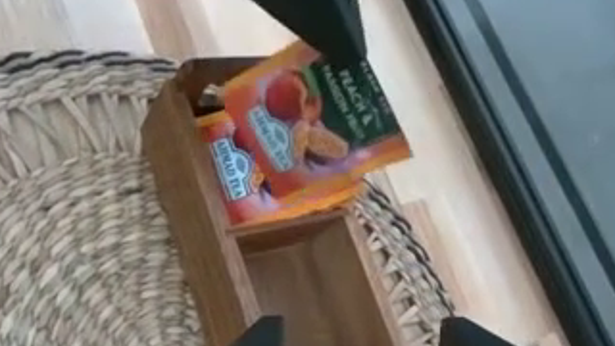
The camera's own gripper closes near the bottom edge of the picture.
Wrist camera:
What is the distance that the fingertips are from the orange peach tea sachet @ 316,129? Approximately 7.3 in.
